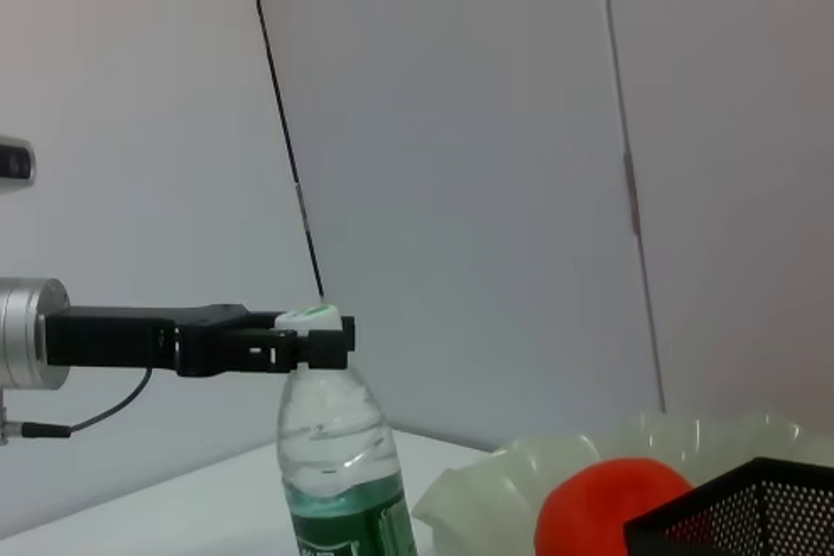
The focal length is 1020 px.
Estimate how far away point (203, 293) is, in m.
0.920
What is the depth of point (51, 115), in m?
0.833
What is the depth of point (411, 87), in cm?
75.2
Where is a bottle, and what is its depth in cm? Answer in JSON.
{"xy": [336, 443], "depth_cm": 48.6}
